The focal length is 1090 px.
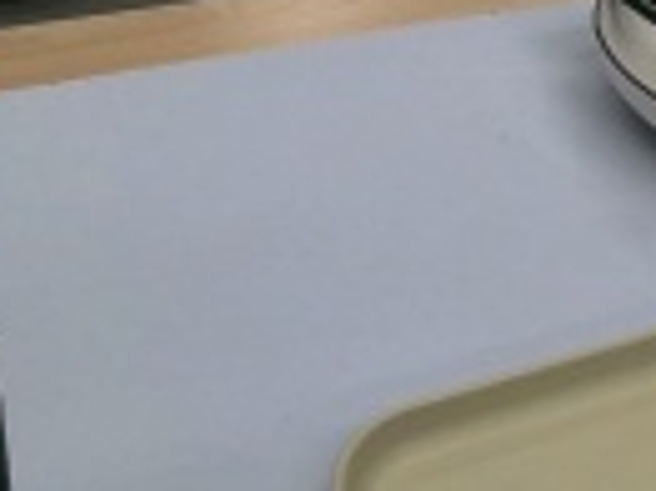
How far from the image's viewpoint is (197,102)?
42.9 centimetres

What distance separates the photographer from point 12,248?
1.154 ft

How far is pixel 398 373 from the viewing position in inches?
12.26

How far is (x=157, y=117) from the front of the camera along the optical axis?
0.42m

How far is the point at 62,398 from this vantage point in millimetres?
299

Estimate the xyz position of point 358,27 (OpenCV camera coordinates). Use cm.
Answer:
(1.5, -10.5, 53.3)

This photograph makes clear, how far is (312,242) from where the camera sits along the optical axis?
35.9cm

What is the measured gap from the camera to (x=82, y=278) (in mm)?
341

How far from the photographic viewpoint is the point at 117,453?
0.28 meters

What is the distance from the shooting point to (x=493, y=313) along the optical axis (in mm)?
334

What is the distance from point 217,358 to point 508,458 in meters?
0.09

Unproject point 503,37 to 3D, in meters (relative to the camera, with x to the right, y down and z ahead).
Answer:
(0.078, -0.091, 0.484)

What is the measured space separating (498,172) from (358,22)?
0.17 metres

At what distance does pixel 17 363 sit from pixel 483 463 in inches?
5.28

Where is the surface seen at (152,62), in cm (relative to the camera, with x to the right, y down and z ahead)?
(-7.8, -8.1, 49.4)

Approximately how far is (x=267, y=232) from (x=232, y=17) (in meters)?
0.20
